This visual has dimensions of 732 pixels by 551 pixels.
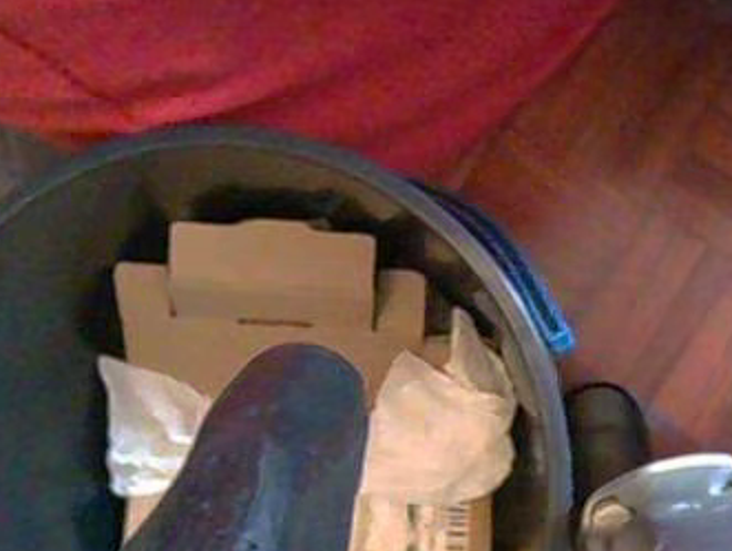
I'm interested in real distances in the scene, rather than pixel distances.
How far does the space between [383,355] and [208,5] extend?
0.667ft

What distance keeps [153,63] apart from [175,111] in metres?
0.04

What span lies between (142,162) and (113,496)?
216 mm

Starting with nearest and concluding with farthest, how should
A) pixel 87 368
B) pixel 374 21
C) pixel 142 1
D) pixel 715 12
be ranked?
pixel 142 1 → pixel 374 21 → pixel 87 368 → pixel 715 12

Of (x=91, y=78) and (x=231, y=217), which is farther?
(x=231, y=217)

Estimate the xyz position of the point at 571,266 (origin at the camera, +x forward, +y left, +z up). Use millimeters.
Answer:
(631, -147, 6)

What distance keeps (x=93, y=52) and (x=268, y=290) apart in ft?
0.54

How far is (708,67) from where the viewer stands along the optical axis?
0.62 metres

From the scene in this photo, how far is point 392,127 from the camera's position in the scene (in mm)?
504

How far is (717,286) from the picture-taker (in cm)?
60.9

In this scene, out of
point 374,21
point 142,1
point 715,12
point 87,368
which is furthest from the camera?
point 715,12

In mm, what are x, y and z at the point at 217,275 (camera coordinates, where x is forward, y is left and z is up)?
(478, 76, -1)

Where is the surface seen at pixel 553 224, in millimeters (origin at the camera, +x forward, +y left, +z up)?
(636, -134, 37)

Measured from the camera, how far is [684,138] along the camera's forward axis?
62.1cm

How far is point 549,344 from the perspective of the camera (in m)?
0.36

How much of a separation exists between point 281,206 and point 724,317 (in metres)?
0.34

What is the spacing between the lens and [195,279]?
0.48m

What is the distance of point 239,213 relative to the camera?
47.1cm

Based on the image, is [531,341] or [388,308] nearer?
[531,341]

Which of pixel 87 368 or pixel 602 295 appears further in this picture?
pixel 602 295

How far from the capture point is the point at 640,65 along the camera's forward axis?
2.065ft

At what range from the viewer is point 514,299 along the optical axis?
36.0 centimetres

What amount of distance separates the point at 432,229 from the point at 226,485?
0.34 meters
